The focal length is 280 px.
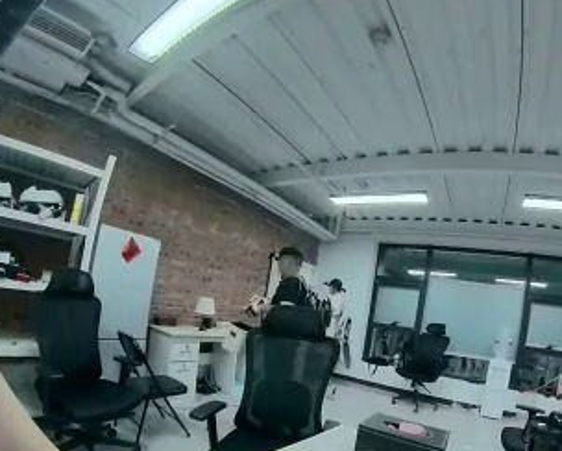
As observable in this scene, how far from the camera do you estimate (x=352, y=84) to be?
7.377ft

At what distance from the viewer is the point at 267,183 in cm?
401.6

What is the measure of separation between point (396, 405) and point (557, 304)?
116.11 inches

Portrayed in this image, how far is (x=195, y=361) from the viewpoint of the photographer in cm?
268.1

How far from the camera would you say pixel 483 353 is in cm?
313.3

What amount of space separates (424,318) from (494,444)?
233.3 cm

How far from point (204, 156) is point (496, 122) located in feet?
9.32

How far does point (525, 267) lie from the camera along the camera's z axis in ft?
10.62

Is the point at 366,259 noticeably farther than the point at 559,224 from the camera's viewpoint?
Yes

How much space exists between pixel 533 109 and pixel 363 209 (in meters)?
3.09

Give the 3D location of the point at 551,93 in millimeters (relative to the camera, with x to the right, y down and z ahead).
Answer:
(1795, -1134, 1459)

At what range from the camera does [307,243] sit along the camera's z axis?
5.15m

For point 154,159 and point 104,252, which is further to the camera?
point 154,159

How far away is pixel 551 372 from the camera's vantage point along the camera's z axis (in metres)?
2.42

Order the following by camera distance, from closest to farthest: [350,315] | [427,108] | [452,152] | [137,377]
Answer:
[137,377] < [427,108] < [452,152] < [350,315]

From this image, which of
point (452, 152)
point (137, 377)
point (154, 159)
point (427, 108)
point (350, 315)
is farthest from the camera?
point (350, 315)

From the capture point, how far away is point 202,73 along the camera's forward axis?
8.274 feet

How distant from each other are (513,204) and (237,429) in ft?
12.88

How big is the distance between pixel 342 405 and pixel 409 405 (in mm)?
979

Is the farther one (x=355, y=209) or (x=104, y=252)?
(x=355, y=209)

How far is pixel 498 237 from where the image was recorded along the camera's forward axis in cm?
348.2

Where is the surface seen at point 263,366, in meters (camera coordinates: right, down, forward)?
(-0.120, 0.733, 1.371)

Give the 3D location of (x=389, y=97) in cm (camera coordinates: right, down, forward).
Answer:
(82.6, -110.4, 224.0)
